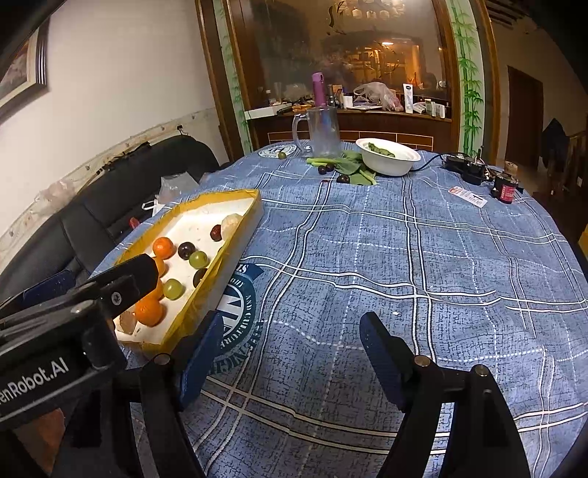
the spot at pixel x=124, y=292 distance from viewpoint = 2.9 inches
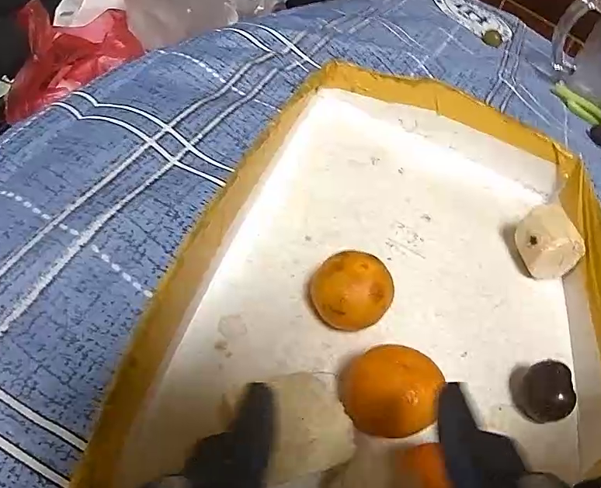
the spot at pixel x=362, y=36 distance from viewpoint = 15.5 inches
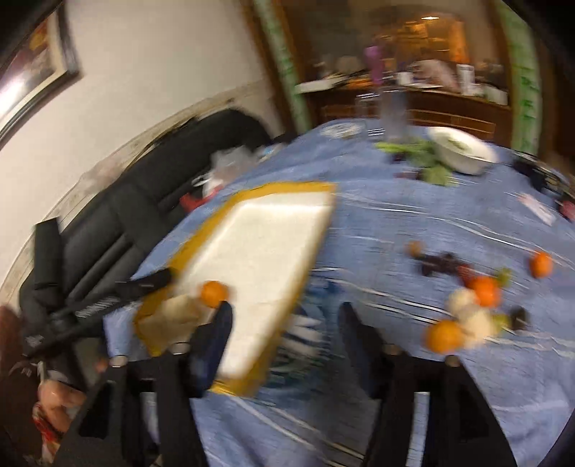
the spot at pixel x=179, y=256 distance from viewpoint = 11.7 inches
